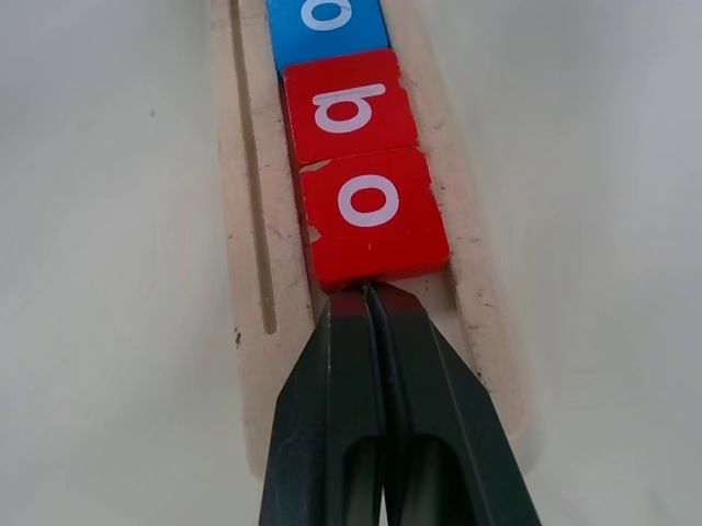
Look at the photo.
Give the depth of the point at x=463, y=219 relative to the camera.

4.0 inches

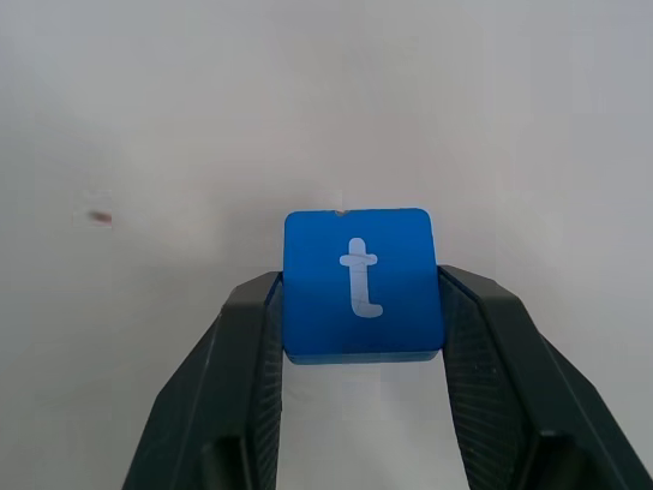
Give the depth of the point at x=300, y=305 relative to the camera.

3.7 inches

